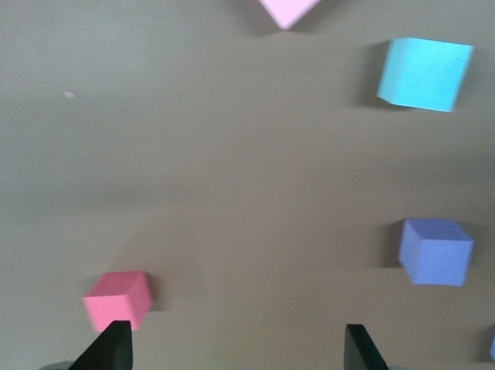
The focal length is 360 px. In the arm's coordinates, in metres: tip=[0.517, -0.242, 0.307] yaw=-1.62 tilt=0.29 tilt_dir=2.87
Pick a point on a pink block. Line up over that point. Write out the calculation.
Pink block: pixel (120, 296)
Spot straight below the gripper: (268, 164)
Error right in the image ~ -0.194 m
Error up in the image ~ -0.163 m
Image right, in the arm's axes = (cos(yaw), sin(yaw)) = (cos(-1.62), sin(-1.62)) = (-0.049, -0.999)
Image up, in the arm's axes = (-sin(yaw), cos(yaw)) = (0.999, -0.049)
Move = error right * image right + error up * image up = -0.194 * (-0.049, -0.999) + (-0.163) * (0.999, -0.049) = (-0.153, 0.202) m
Goal = tip + move = (0.517, -0.242) + (-0.153, 0.202) = (0.364, -0.040) m
Length of the move = sqrt((-0.153)**2 + 0.202**2) = 0.253 m
Lined up to begin with (within 0.02 m)? 0.253 >= 0.02, so no
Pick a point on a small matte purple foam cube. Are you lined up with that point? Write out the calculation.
Small matte purple foam cube: pixel (436, 247)
Spot straight below the gripper: (268, 164)
Error right in the image ~ 0.196 m
Error up in the image ~ -0.085 m
Image right, in the arm's axes = (cos(yaw), sin(yaw)) = (cos(-1.62), sin(-1.62)) = (-0.049, -0.999)
Image up, in the arm's axes = (-sin(yaw), cos(yaw)) = (0.999, -0.049)
Move = error right * image right + error up * image up = 0.196 * (-0.049, -0.999) + (-0.085) * (0.999, -0.049) = (-0.095, -0.192) m
Goal = tip + move = (0.517, -0.242) + (-0.095, -0.192) = (0.422, -0.434) m
Length of the move = sqrt((-0.095)**2 + (-0.192)**2) = 0.214 m
Lined up (within 0.02 m)? 0.214 >= 0.02, so no
